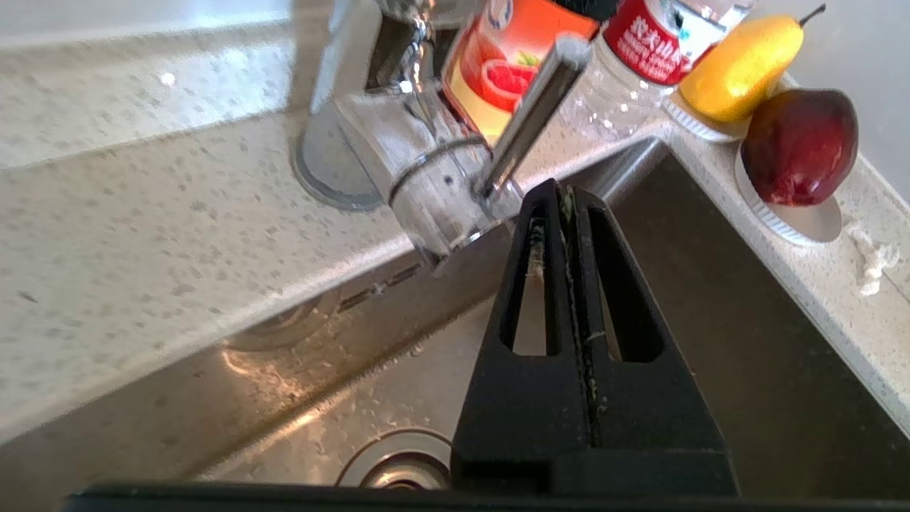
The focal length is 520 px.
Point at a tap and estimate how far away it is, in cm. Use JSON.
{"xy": [424, 165], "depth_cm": 17.9}
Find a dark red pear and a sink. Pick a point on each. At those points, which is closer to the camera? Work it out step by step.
Dark red pear: at (798, 146), depth ≈ 36.0 cm
Sink: at (722, 350), depth ≈ 43.3 cm
Compare the depths: 36.0 < 43.3
Closer to the camera: dark red pear
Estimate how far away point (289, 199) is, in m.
0.229
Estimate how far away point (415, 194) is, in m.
0.177
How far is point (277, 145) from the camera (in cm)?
24.1
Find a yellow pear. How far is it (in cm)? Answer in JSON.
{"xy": [741, 67], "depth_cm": 37.6}
